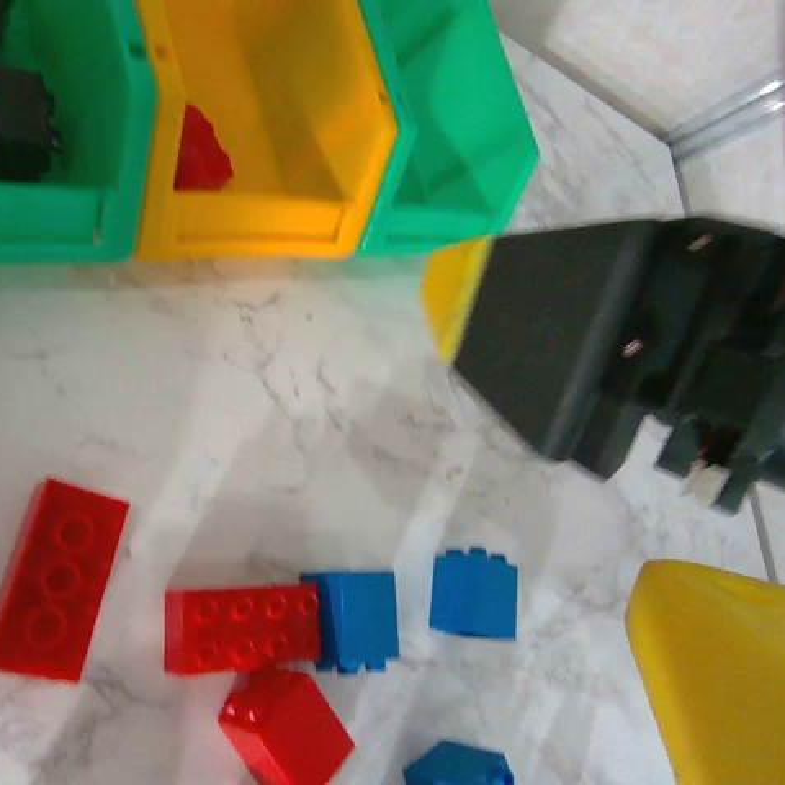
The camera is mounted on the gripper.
Measure how far the blue brick is from the gripper's fingertips.
Options: 278 mm | 191 mm
Answer: 191 mm
